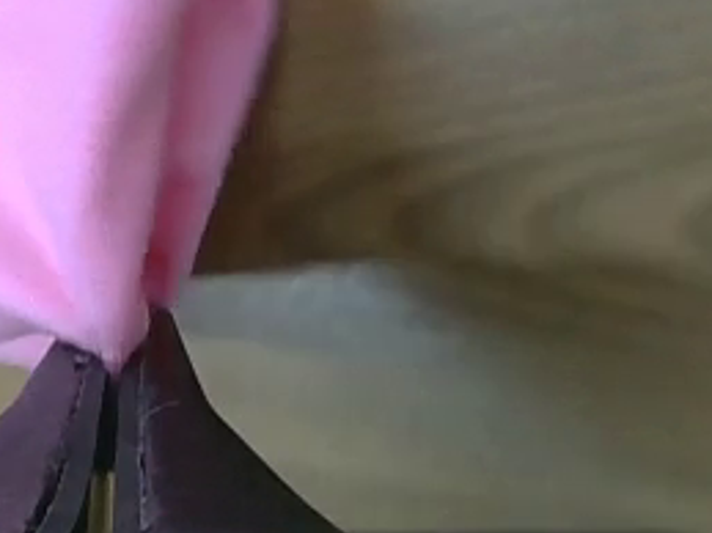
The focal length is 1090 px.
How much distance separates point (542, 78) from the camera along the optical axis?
14.4 cm

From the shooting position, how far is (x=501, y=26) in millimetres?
144

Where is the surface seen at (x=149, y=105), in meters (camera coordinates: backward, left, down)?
(-0.151, 0.029, -0.023)

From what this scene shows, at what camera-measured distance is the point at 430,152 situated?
154 millimetres

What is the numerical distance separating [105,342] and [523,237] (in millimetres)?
60

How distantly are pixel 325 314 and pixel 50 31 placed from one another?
6.0 centimetres

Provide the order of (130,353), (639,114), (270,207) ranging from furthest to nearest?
(270,207) > (639,114) > (130,353)

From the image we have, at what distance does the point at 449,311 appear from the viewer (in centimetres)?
16.1

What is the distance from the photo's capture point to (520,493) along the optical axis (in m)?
0.17

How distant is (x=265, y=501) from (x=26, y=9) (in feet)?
0.34

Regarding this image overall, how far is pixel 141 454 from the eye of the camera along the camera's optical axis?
0.09m

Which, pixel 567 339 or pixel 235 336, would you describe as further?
pixel 235 336

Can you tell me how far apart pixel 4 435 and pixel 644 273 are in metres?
0.09

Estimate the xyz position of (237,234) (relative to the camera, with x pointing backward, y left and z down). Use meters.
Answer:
(-0.170, 0.019, -0.005)

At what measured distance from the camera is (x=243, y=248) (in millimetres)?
170

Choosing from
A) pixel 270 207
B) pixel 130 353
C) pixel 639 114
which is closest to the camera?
pixel 130 353

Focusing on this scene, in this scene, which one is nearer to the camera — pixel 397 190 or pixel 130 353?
pixel 130 353

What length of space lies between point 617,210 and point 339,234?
39 millimetres

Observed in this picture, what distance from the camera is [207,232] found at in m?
0.17

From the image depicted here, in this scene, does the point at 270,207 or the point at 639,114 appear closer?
the point at 639,114

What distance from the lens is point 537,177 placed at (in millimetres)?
149

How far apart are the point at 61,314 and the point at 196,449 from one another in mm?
69

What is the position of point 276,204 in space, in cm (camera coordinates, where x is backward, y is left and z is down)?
(-16.5, 1.2, -0.9)
